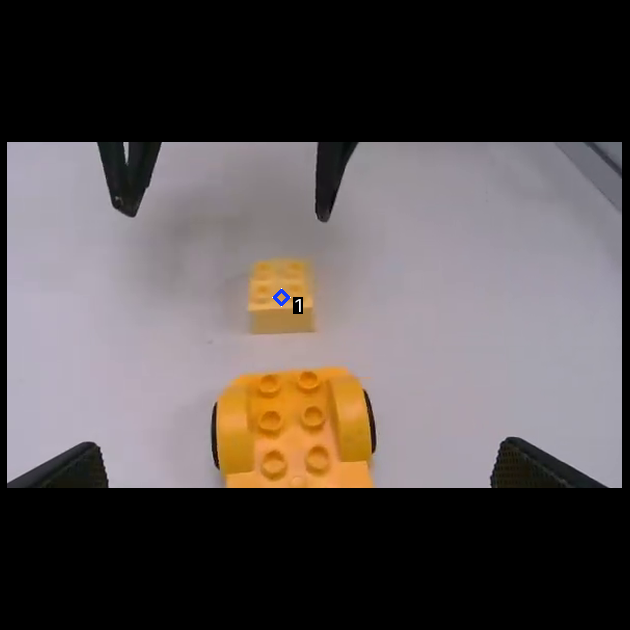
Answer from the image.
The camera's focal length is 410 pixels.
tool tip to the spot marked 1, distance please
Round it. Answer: Close to 12 cm.
